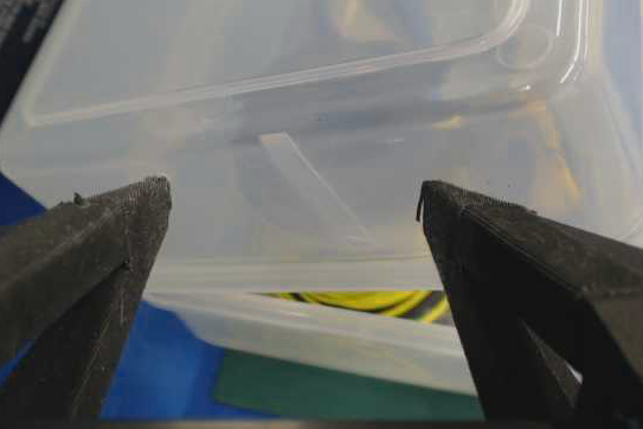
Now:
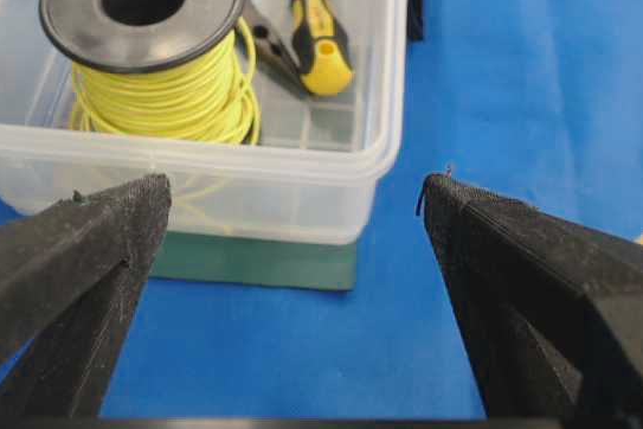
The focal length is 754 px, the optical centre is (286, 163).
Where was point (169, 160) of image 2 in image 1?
[393, 341]
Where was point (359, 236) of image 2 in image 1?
hidden
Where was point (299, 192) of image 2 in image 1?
hidden
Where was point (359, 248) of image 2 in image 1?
hidden
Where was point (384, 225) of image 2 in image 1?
hidden
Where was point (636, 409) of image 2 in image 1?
on the gripper
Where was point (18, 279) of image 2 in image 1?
on the gripper
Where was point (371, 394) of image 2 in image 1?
out of view
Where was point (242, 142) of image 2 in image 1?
hidden
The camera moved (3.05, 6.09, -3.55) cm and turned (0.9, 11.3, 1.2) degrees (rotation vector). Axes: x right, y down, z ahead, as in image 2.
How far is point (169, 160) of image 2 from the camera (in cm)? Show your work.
In image 1: (393, 341)
Lens distortion: small
With the camera's turn undone = (393, 341) rotated by (-0.9, -11.3, -1.2) degrees = (247, 351)
Shift in y = 351 - 160 = 191 px
Pixels from centre = 351 - 163 = 188 px
Depth = (focal length * move down - pixels from centre * move ahead) / shift = (754 * 6.09 - 188 * (-3.55)) / 191 = (4591.86 - (-667.4)) / 191 = 5259.26 / 191 = 27.5 cm
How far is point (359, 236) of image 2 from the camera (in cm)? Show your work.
In image 1: hidden, so can't triangulate
Depth by eye: about 32.9 cm
